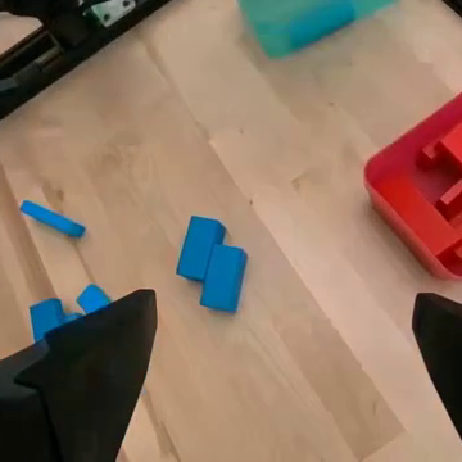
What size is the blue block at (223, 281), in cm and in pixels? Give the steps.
True size ≈ 6.1 cm
Edge pixels: (217, 309), (231, 247)
Apparent size = √((231 − 217)² + (309 − 247)²) = 64 px
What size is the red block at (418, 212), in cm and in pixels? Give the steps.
True size ≈ 8.0 cm
Edge pixels: (389, 179), (450, 248)
Apparent size = √((450 − 389)² + (248 − 179)²) = 92 px
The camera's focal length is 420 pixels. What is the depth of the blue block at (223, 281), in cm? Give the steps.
Depth = focal length × true size / apparent size = 420 × 6.1 / 64 = 40.0 cm
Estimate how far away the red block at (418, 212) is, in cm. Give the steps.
Depth = focal length × true size / apparent size = 420 × 8.0 / 92 = 36.5 cm
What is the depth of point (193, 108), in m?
0.487
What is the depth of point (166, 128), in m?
0.487
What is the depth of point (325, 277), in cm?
40.1
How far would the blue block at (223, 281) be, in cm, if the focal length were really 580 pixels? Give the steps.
Depth = focal length × true size / apparent size = 580 × 6.1 / 64 = 55.3 cm
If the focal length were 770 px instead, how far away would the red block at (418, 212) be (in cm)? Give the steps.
Depth = focal length × true size / apparent size = 770 × 8.0 / 92 = 67.0 cm
